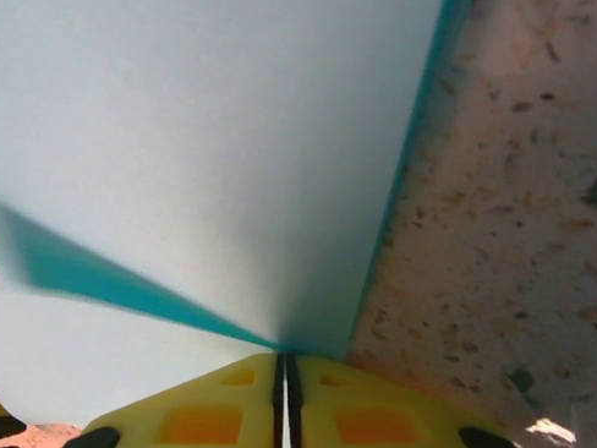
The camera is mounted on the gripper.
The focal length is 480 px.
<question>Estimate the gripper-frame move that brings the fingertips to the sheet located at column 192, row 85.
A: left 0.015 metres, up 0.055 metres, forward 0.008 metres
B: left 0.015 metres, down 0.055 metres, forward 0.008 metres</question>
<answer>A</answer>
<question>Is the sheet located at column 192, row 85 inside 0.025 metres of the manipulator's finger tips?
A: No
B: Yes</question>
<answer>A</answer>
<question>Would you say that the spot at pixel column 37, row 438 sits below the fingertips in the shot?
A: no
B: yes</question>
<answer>B</answer>
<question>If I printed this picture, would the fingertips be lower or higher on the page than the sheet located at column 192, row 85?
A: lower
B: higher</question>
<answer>A</answer>
